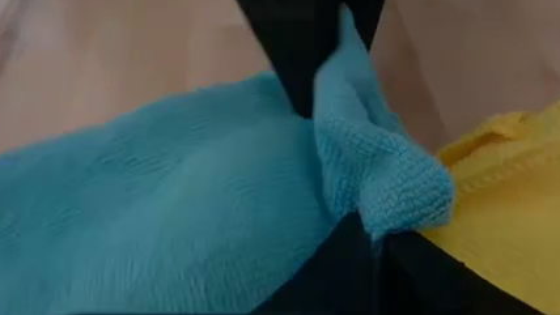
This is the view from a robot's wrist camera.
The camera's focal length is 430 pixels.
Estimate the distance from the camera to pixel (394,119).

approximately 0.120 m

Depth estimate for pixel (59,133), please.

approximately 0.172 m

is pixel (404,49) nearer to camera compared to pixel (264,184)
Write 1 for yes and 0 for no.

0

Pixel (59,133) from pixel (404,49), distance?

approximately 0.137 m

Between pixel (436,80) and pixel (394,119), how far is it?

approximately 0.043 m

What's the range from the camera to pixel (149,128)?

approximately 0.151 m

Estimate depth: pixel (102,127).

approximately 0.156 m

depth from camera for pixel (436,80)

approximately 0.151 m

